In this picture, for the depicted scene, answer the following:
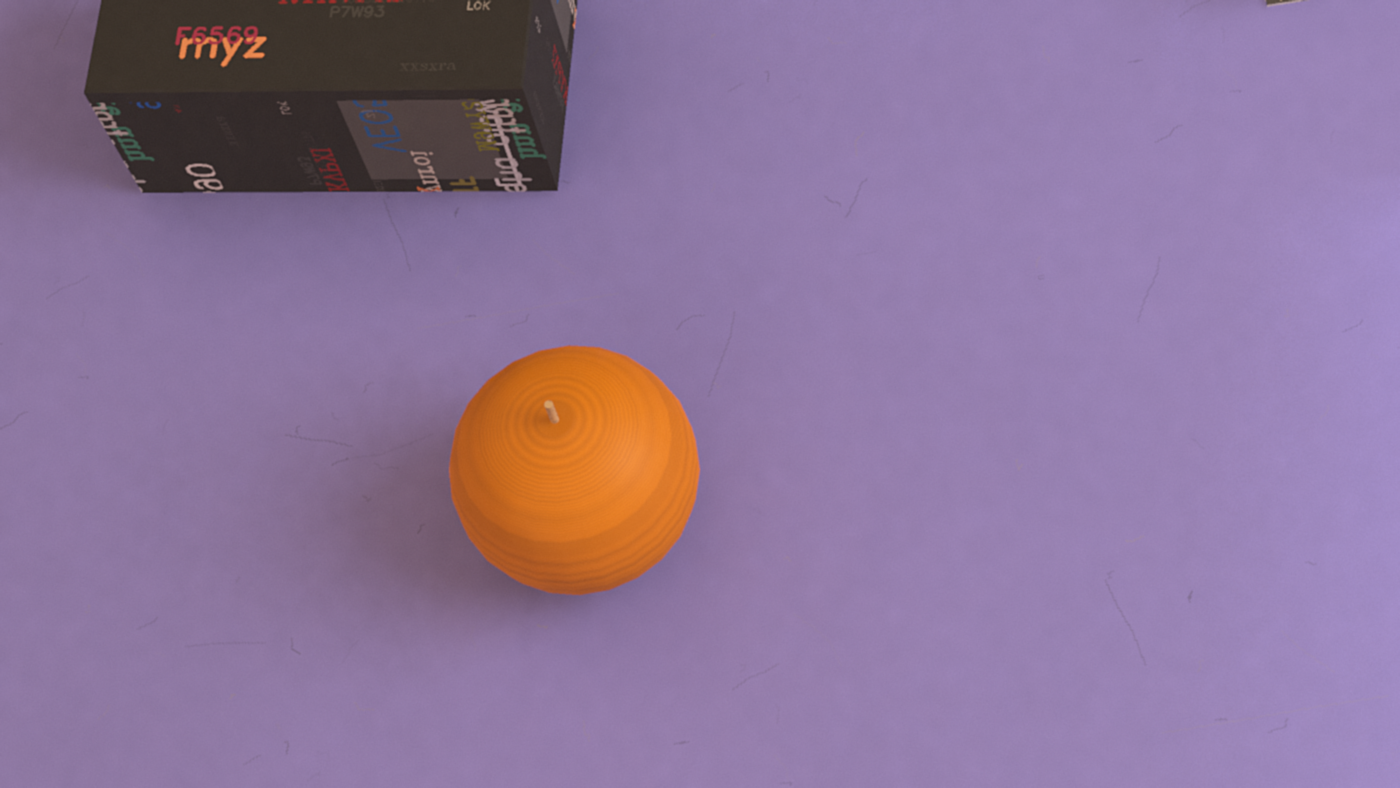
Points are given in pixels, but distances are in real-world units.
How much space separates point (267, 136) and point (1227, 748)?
361 millimetres

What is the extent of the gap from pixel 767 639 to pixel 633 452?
3.10 inches

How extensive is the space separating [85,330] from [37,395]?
2.7 centimetres

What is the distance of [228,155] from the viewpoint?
97.6cm

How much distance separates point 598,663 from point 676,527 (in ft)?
0.174

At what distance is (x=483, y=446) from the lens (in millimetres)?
873

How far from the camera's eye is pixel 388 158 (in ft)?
3.184

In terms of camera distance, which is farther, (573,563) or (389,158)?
(389,158)

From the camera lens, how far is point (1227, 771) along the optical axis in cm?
86.6

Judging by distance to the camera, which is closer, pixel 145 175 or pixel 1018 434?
pixel 1018 434

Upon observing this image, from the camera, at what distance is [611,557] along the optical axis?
34.37 inches

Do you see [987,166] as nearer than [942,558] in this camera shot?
No

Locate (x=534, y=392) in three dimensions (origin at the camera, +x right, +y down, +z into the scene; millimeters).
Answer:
(-49, 0, 873)

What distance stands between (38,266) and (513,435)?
0.713ft

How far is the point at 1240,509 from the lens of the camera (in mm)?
902

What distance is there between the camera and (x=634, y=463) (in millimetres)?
866

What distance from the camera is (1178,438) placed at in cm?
91.5

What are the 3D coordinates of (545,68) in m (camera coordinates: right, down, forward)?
(-0.050, -0.105, 0.961)

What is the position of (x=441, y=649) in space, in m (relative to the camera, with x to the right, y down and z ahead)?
(-0.079, 0.079, 0.915)

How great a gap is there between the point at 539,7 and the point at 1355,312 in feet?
0.900

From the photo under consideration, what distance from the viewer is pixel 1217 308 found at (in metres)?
0.933
